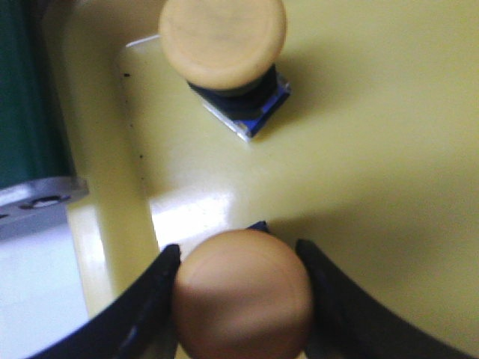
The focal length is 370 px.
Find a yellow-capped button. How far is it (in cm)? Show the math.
Pixel: (221, 44)
Edges: (162, 44), (282, 44)
Span in the image = 282 - 162 = 120 px
Real span ≈ 3.5 cm
Distance from the camera = focal length · real span / span in the image = 370 · 3.5 / 120 = 10.8 cm
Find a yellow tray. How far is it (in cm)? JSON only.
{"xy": [363, 167], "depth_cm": 17.3}
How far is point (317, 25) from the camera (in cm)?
18.4
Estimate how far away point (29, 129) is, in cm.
11.8
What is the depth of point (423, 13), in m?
0.18
